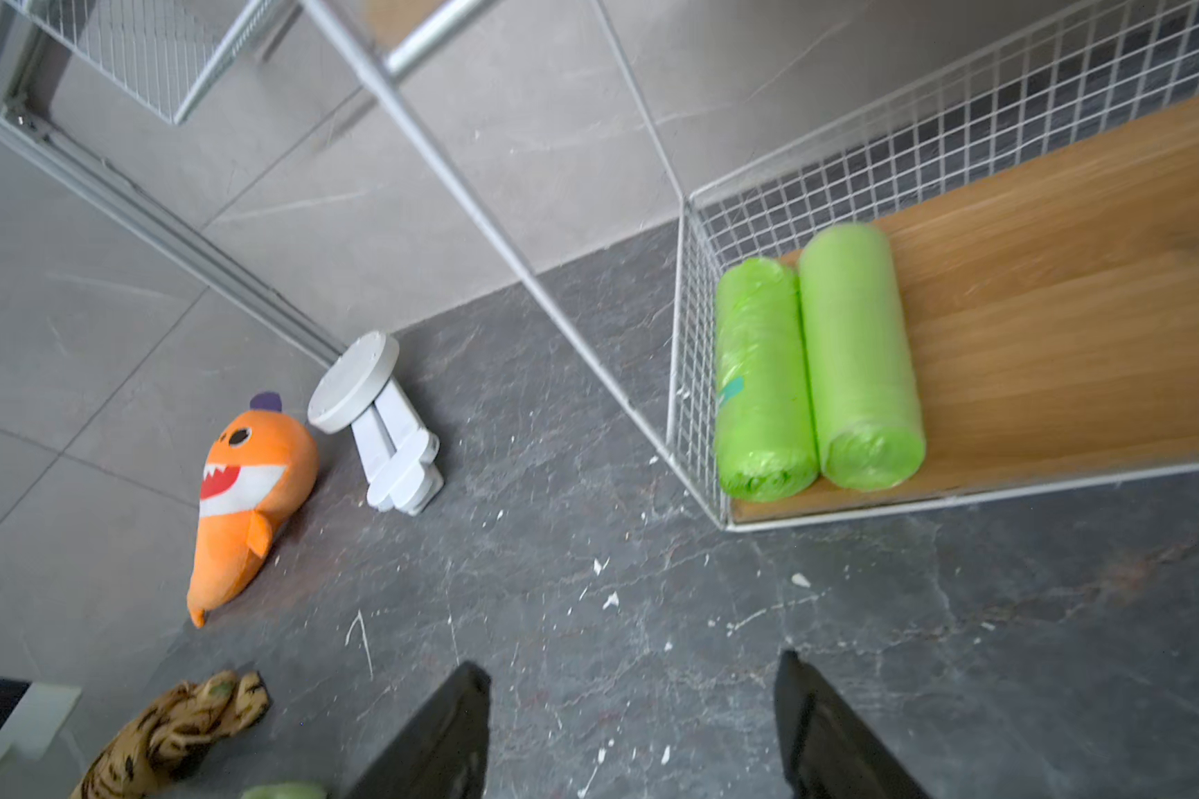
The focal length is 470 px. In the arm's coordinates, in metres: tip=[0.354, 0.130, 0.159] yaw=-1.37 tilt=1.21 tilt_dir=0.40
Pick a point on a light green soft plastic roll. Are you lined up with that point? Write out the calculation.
Light green soft plastic roll: pixel (861, 373)
Where the gripper would land if lowered vertically: (808, 761)
Offset right in the picture ≈ 0.065 m
Offset up in the picture ≈ 0.125 m
Picture right, in the arm's axes = (cos(yaw), sin(yaw)) = (cos(-1.37), sin(-1.37)) = (0.199, -0.980)
Picture up, in the arm's axes = (-sin(yaw), cos(yaw)) = (0.980, 0.199)
Move = offset right × picture right + offset up × picture up = 0.065 × (0.199, -0.980) + 0.125 × (0.980, 0.199) = (0.135, -0.039) m
Goal = tip + move = (0.354, 0.130) + (0.135, -0.039) = (0.489, 0.091) m
Length of the move = √(0.135² + (-0.039)²) = 0.141 m
Lined up (within 0.02 m)? 0.141 ≥ 0.02, so no
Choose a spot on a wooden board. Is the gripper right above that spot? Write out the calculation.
Wooden board: pixel (1115, 284)
Where the gripper would land if lowered vertically: (808, 761)
Offset right in the picture ≈ 0.182 m
Offset up in the picture ≈ 0.163 m
Picture right, in the arm's axes = (cos(yaw), sin(yaw)) = (cos(-1.37), sin(-1.37)) = (0.199, -0.980)
Picture up, in the arm's axes = (-sin(yaw), cos(yaw)) = (0.980, 0.199)
Move = offset right × picture right + offset up × picture up = 0.182 × (0.199, -0.980) + 0.163 × (0.980, 0.199) = (0.196, -0.146) m
Goal = tip + move = (0.354, 0.130) + (0.196, -0.146) = (0.550, -0.016) m
Length of the move = √(0.196² + (-0.146)²) = 0.244 m
Lined up (within 0.02 m)? 0.244 ≥ 0.02, so no
